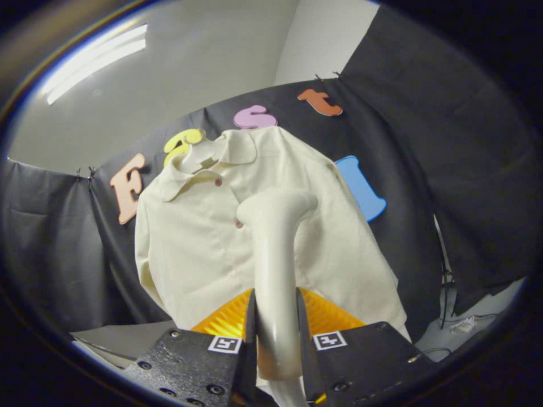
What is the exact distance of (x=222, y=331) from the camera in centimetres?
7.5

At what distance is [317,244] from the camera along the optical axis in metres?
0.296

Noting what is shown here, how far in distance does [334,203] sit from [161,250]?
337mm

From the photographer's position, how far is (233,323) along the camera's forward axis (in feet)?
0.277

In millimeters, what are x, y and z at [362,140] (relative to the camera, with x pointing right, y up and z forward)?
(439, 359, 782)

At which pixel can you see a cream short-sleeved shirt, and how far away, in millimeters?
(194,243), 300 millimeters

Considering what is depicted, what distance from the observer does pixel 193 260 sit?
28.7 centimetres

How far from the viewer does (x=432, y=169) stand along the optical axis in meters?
0.632

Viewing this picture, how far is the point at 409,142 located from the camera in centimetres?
72.5

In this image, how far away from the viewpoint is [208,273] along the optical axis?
27.7cm

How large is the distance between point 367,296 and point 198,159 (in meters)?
0.460

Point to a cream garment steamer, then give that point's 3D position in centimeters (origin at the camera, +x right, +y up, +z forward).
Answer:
(273, 249), at (0.1, -4.1, 14.1)

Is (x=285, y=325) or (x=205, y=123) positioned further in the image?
(x=205, y=123)

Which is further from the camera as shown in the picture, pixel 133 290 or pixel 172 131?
pixel 172 131

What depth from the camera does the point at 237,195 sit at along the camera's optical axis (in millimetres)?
336

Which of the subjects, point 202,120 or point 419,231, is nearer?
point 419,231

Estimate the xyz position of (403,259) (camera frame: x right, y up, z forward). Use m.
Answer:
(0.520, -0.248, 0.567)

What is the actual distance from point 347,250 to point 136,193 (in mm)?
866

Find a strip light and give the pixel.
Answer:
(98,56)

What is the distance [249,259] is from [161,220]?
0.646 feet
